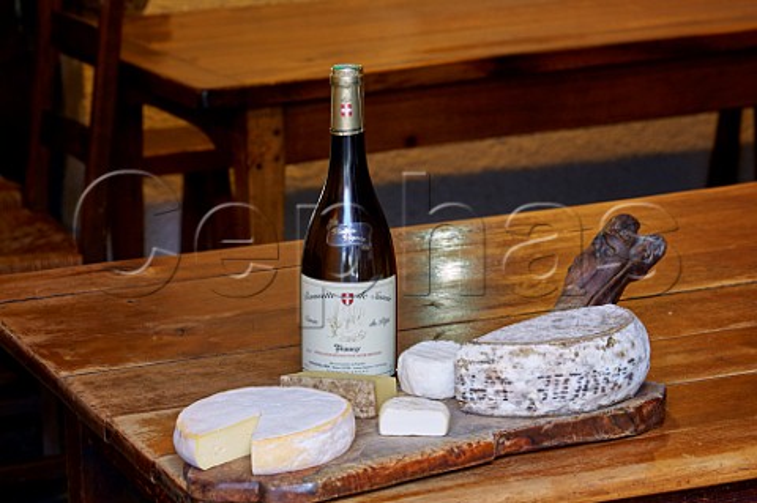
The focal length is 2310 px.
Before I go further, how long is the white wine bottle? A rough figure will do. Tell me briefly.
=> 0.3 m.
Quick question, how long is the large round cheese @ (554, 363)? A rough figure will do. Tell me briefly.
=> Estimated 0.2 m.
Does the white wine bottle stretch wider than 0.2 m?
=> No.
